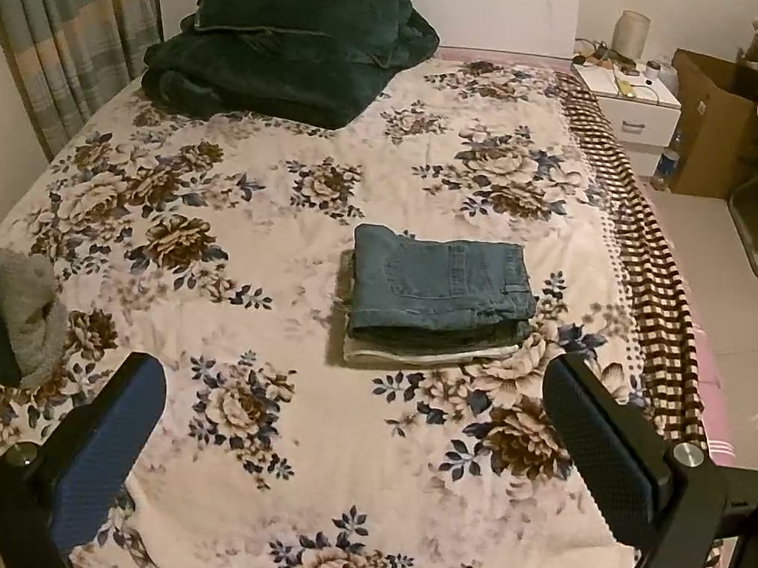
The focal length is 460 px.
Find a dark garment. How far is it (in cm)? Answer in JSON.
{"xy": [430, 286], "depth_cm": 72.3}
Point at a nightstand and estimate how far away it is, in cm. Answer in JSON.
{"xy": [642, 119], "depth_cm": 154.3}
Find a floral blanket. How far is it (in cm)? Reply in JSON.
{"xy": [304, 500], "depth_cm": 57.5}
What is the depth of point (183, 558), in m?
0.500
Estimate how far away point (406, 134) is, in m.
1.236
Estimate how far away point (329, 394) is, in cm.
69.5
